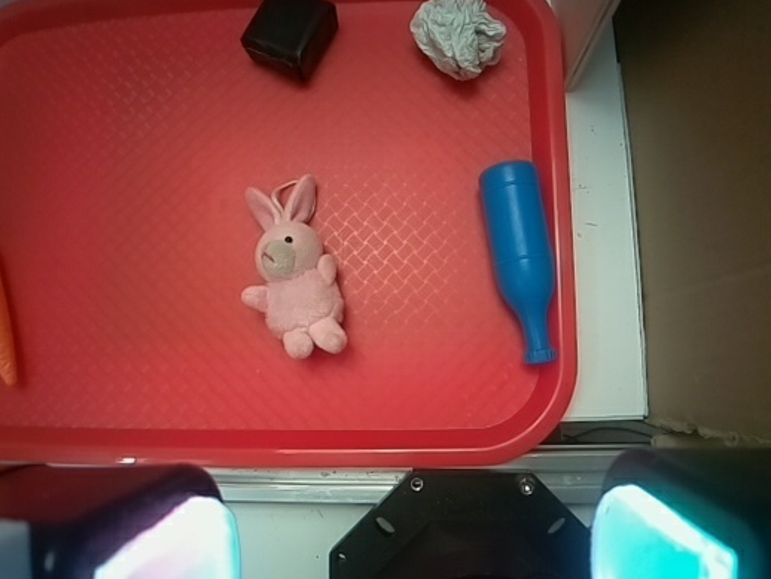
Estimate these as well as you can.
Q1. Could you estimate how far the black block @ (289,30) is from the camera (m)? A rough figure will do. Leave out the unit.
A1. 0.28

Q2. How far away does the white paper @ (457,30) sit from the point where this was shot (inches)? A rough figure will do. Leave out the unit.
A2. 11

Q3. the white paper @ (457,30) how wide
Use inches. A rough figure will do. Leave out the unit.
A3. 2

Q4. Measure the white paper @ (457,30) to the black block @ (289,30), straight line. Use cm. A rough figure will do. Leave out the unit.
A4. 10

